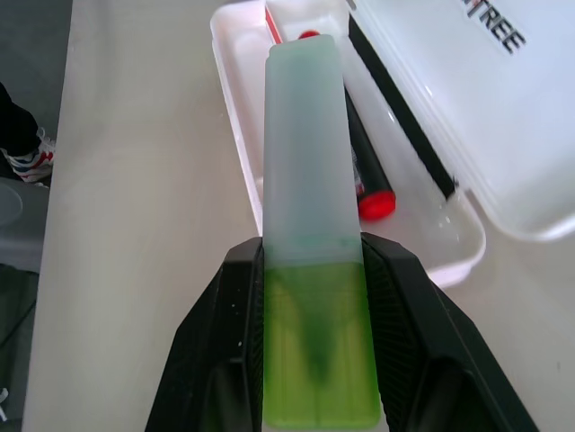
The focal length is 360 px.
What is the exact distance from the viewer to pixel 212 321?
6.4 cm

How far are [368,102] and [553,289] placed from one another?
0.119 metres

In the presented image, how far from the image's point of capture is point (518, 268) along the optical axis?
0.145m

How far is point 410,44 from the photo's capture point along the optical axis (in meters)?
0.174

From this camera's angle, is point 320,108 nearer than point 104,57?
Yes

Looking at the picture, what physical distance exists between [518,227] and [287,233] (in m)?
0.092

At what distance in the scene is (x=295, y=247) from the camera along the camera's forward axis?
0.090m

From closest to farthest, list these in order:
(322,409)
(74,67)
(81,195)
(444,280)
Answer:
(322,409) < (444,280) < (81,195) < (74,67)

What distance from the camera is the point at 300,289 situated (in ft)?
0.280

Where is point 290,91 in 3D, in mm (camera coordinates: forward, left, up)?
(114, -3, 40)

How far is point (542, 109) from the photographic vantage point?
0.120 meters

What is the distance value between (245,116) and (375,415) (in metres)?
0.162

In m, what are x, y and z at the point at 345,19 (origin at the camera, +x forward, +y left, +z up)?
(0.211, -0.038, 0.118)

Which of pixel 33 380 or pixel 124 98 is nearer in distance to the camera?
pixel 33 380

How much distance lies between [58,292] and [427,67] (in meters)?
0.195

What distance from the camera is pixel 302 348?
0.263ft

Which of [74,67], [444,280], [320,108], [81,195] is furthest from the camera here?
[74,67]

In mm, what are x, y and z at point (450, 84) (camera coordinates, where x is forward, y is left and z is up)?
(154, -73, 57)

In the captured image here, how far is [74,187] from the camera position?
0.590 ft

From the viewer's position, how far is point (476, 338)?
6.1cm

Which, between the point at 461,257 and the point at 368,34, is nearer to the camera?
the point at 461,257

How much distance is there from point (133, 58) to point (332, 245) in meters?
0.204

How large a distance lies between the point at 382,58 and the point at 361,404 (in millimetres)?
169
